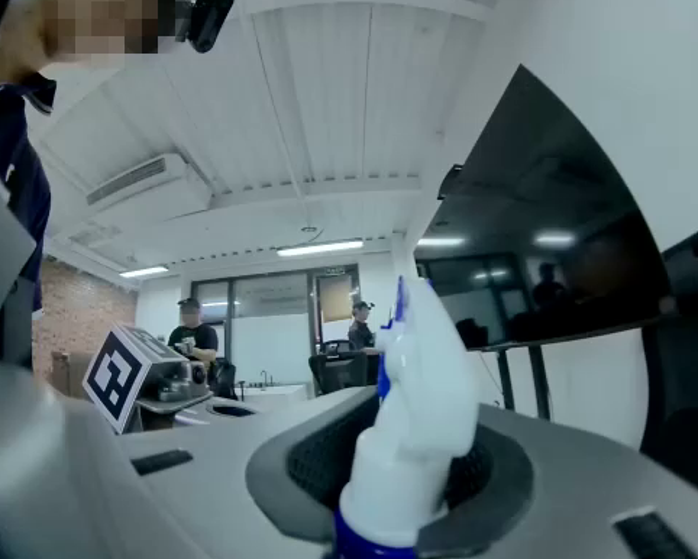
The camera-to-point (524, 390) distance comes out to 89 centimeters.
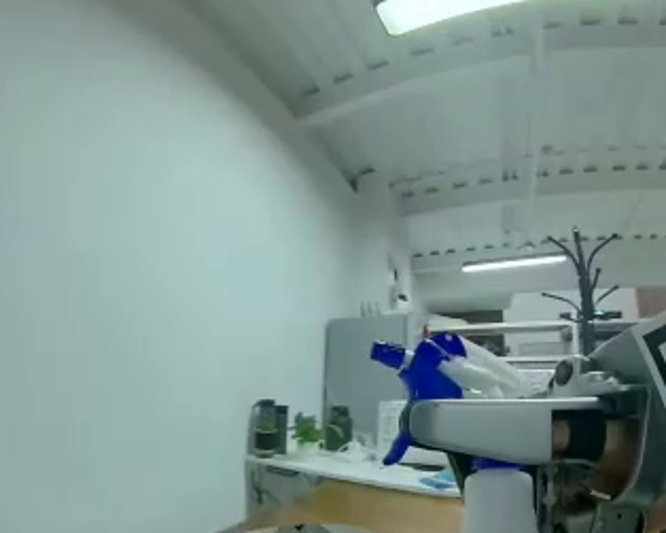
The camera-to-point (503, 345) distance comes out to 394 centimeters.
